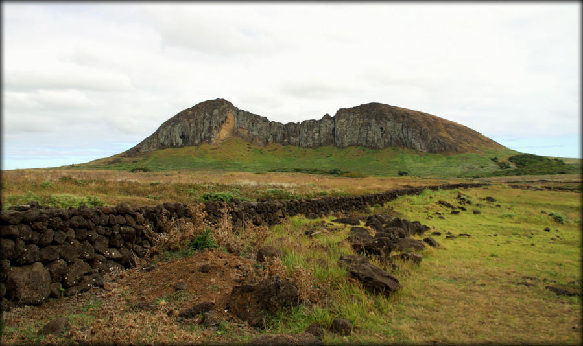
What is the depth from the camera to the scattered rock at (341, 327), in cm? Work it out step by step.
Edges: (330, 327), (353, 327)
Physical size across the line of sight ≈ 35.3 cm
Apparent size = 353 − 330 = 23 px
Focal length ≈ 290 px
Distance from the camera = focal length × physical size / apparent size = 290 × 35.3 / 23 = 445.1 cm
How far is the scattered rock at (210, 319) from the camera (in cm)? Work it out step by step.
Edges: (201, 319), (217, 319)
Physical size across the line of sight ≈ 25.6 cm
Apparent size = 217 − 201 = 16 px
Distance from the camera = focal length × physical size / apparent size = 290 × 25.6 / 16 = 464.0 cm
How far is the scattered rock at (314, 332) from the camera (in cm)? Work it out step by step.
Edges: (306, 327), (323, 337)
Physical size across the line of sight ≈ 29.3 cm
Apparent size = √((323 − 306)² + (337 − 327)²) = 20 px
Distance from the camera = focal length × physical size / apparent size = 290 × 29.3 / 20 = 424.9 cm
